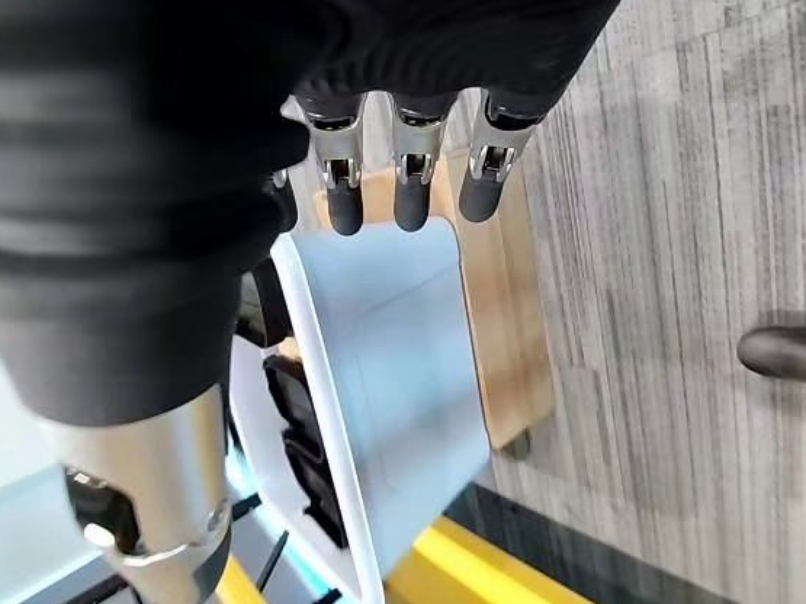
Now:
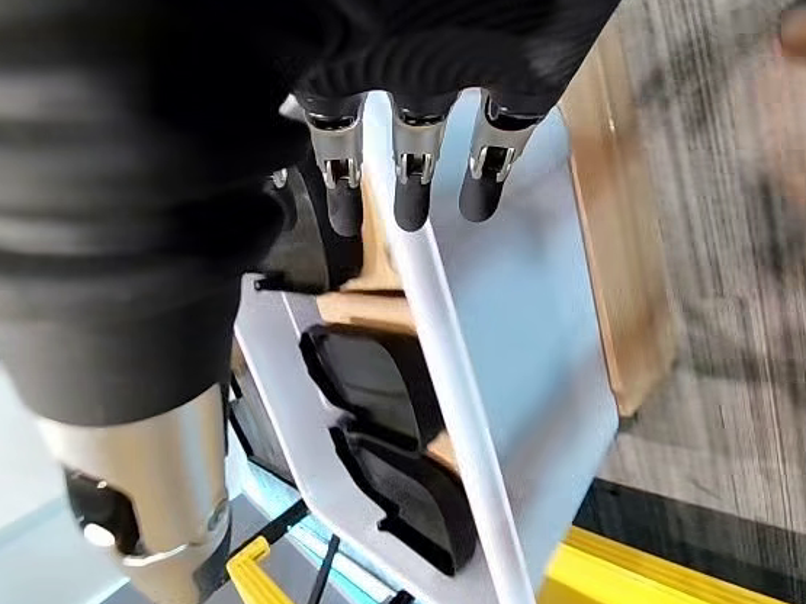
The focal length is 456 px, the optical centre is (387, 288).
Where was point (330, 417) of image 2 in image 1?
[282, 426]
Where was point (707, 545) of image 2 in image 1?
[577, 561]
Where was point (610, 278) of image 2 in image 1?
[494, 347]
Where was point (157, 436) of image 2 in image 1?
on the gripper
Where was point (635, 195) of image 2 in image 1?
[522, 285]
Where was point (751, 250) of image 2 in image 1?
[601, 336]
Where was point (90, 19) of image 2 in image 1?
on the gripper
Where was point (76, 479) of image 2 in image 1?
on the gripper
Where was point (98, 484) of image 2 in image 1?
on the gripper
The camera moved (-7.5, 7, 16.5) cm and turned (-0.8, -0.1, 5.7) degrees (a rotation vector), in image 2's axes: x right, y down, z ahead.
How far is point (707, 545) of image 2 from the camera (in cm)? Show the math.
In image 1: (577, 561)
Lens distortion: small
With the camera's turn undone = (577, 561) rotated by (0.8, 0.1, -5.7) degrees = (602, 533)
Disparity in x = 602 − 707 = -105 px
Pixels from centre = 602 − 387 = 215 px
Depth = (focal length × move right − pixels from centre × move ahead) ÷ disparity = (456 × (-7.5) − 215 × 16.5) ÷ (-105) = (-3420 − 3547.5) ÷ (-105) = -6967.5 ÷ (-105) = 66.4 cm
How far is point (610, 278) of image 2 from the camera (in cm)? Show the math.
In image 1: (494, 347)
Lens distortion: small
With the camera's turn undone = (494, 347) rotated by (0.8, 0.1, -5.7) degrees = (500, 330)
Disparity in x = 500 − 610 = -110 px
Pixels from centre = 500 − 387 = 113 px
Depth = (focal length × move right − pixels from centre × move ahead) ÷ disparity = (456 × (-7.5) − 113 × 16.5) ÷ (-110) = (-3420 − 1864.5) ÷ (-110) = -5284.5 ÷ (-110) = 48.0 cm
